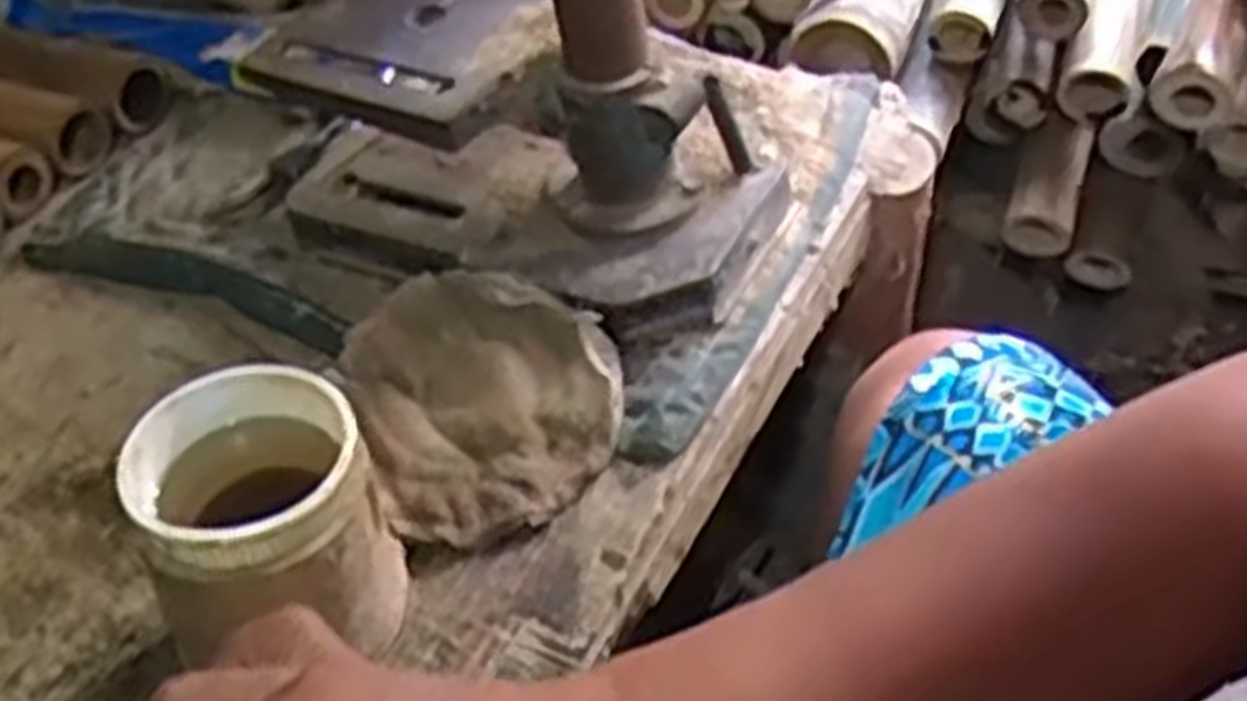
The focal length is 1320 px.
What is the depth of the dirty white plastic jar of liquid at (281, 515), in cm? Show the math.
Edge pixels: (204, 374), (202, 667)
Actual size ≈ 12.9 cm
Size in the image = √((204 - 202)² + (667 - 374)²) = 293 px
Depth = focal length · actual size / size in the image = 1320 · 12.9 / 293 = 58.1 cm
